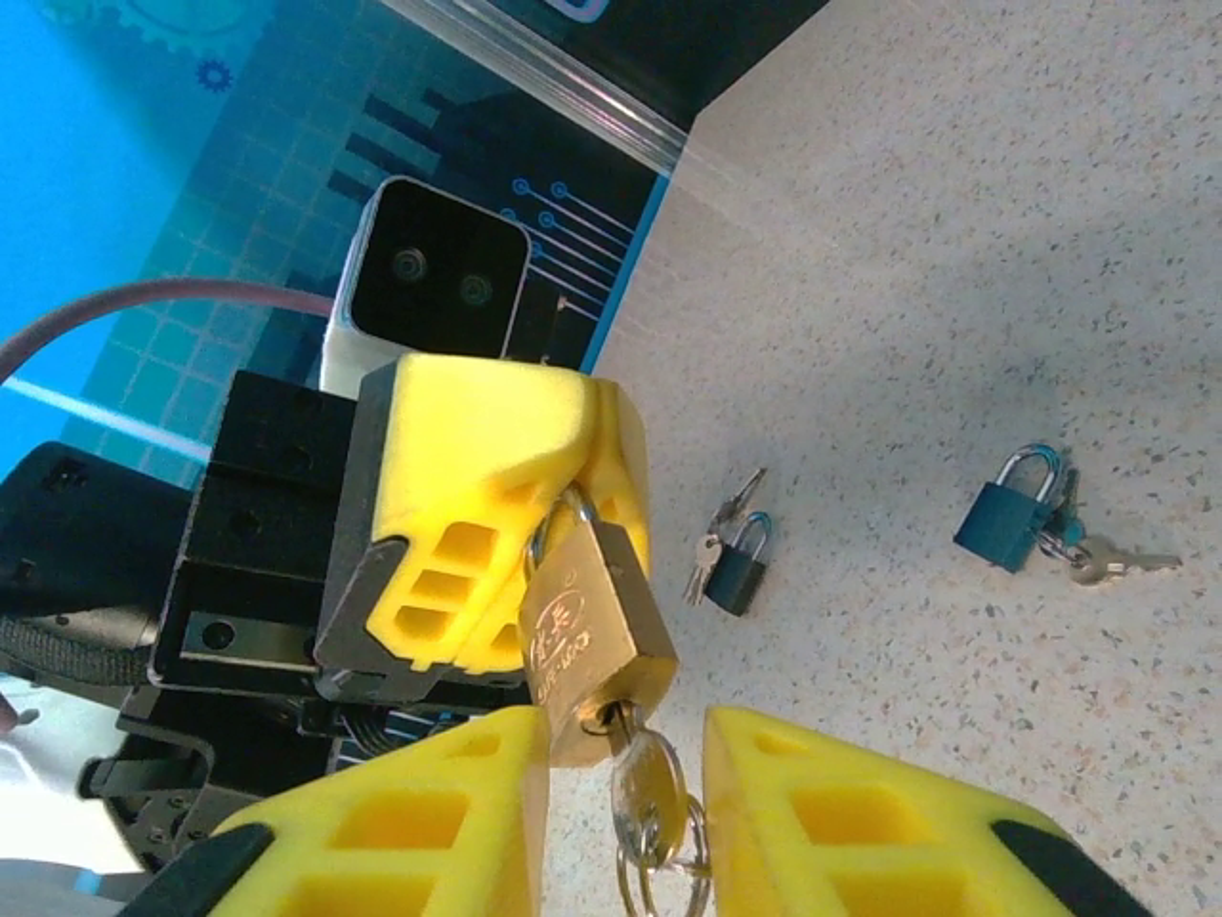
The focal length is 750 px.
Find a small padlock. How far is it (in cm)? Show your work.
Position in the image: (736, 577)
Edges: (722, 607), (765, 514)
Span in pixels = sqrt((765 - 722)^2 + (607 - 514)^2) = 102 px
Actual span ≈ 5.2 cm
Depth = focal length * actual span / span in pixels = 750 * 5.2 / 102 = 38.2 cm
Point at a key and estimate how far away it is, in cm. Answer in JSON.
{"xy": [646, 774], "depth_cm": 8.8}
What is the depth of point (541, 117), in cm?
80.5
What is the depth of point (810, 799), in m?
0.070
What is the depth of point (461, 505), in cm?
11.5
